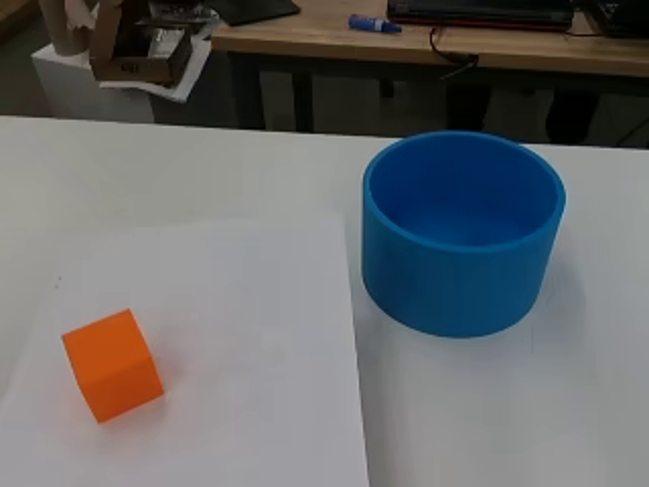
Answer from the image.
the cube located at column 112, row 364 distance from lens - 344 mm.
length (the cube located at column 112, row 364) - 56 mm.
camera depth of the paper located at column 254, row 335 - 405 mm.
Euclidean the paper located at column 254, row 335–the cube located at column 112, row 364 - 94 mm.
